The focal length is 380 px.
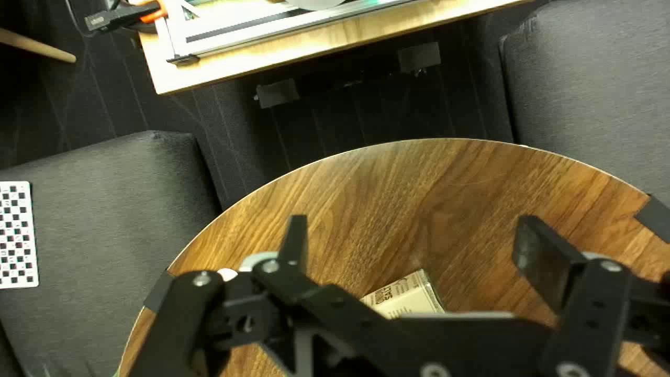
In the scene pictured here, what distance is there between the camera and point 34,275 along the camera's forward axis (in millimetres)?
1169

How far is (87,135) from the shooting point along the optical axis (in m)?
1.49

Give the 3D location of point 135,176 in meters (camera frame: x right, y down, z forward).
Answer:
(-0.595, -0.041, 1.128)

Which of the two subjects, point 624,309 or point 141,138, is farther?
point 141,138

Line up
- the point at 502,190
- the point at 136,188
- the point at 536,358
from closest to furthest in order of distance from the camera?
the point at 536,358 → the point at 502,190 → the point at 136,188

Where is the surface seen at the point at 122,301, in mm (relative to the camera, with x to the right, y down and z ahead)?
(-658, 340, 1174)

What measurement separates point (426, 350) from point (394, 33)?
593 mm

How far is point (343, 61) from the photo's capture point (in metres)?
1.32

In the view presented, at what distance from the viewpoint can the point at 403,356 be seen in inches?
2.86

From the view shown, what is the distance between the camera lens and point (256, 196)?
410 millimetres

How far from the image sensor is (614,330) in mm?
83

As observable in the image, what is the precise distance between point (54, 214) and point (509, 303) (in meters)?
1.26

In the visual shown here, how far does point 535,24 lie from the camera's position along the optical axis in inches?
39.78

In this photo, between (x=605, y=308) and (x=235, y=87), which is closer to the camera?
(x=605, y=308)

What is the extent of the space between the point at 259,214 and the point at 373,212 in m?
0.12

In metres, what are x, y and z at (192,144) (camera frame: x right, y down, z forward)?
(-0.523, -0.166, 1.387)

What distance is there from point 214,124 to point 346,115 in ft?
1.64

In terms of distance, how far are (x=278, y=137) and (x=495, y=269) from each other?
1.13 m

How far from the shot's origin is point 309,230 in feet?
1.35

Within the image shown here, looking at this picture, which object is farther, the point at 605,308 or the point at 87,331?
the point at 87,331

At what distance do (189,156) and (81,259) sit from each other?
17.52 inches

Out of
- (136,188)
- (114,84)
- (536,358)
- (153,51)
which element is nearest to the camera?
(536,358)

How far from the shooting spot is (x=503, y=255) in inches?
16.00
